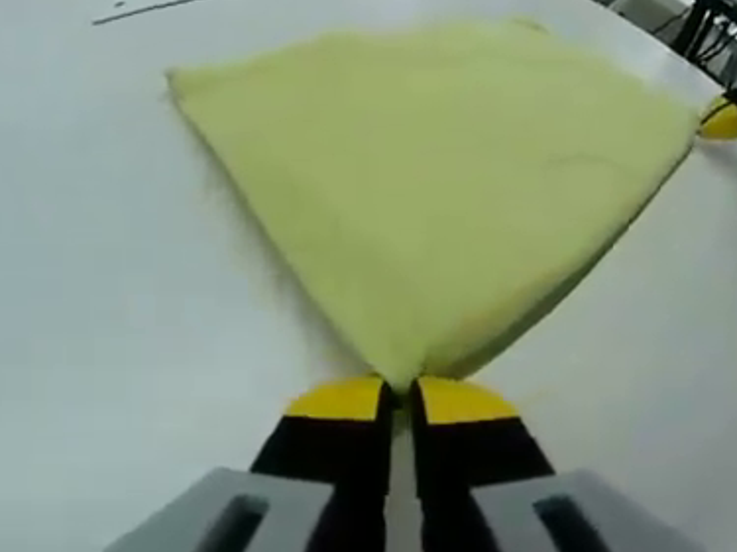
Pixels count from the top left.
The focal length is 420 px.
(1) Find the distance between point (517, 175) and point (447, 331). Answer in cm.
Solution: 9.5cm
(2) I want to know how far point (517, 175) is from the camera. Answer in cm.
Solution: 18.8cm
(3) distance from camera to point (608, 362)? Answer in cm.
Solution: 14.4cm
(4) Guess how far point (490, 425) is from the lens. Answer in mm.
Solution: 89mm
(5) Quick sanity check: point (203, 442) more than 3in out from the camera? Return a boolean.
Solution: true
